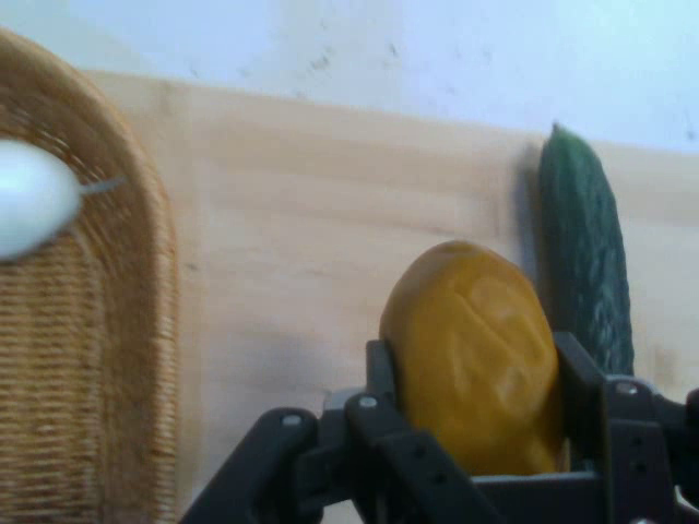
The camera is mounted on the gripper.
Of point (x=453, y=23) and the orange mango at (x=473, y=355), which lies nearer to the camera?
The closer one is the orange mango at (x=473, y=355).
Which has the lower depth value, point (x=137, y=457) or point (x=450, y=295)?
Point (x=450, y=295) is nearer the lens.
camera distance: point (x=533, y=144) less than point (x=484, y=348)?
No.
